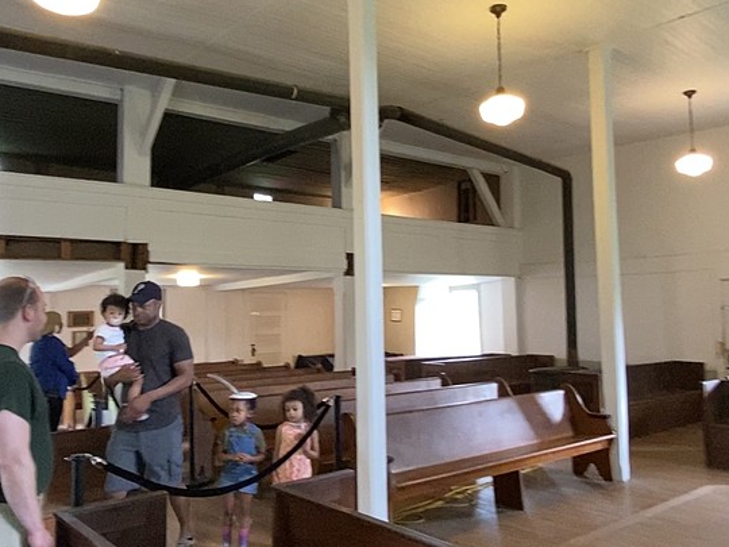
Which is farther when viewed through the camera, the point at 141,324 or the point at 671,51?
the point at 671,51

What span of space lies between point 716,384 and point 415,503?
3.42 metres

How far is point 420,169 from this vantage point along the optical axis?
11.9 meters

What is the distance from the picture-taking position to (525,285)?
11690 mm

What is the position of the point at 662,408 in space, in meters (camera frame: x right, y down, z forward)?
(3.66, 1.66, 8.83)

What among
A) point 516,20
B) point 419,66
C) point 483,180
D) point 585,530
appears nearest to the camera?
point 585,530

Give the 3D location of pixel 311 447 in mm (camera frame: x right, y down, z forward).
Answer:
(-349, 1138, 4632)

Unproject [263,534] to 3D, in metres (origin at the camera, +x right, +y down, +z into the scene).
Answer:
(-0.68, 1.76, 4.78)

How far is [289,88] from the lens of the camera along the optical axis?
6713mm

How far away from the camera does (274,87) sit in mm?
6651

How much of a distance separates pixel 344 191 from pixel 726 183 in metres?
5.12

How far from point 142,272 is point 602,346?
15.0 ft

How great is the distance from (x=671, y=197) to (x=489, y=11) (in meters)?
5.60

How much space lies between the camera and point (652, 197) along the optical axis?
33.9 feet

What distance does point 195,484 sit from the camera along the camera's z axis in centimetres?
557

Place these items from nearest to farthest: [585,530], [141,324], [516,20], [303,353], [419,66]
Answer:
[141,324] → [585,530] → [516,20] → [419,66] → [303,353]

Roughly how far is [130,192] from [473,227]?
5.62 m

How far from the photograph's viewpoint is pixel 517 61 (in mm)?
6991

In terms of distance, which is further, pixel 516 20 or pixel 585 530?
pixel 516 20

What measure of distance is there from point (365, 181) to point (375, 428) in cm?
160

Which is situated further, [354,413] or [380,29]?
[380,29]

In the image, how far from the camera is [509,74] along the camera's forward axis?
290 inches

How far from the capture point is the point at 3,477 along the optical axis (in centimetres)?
223
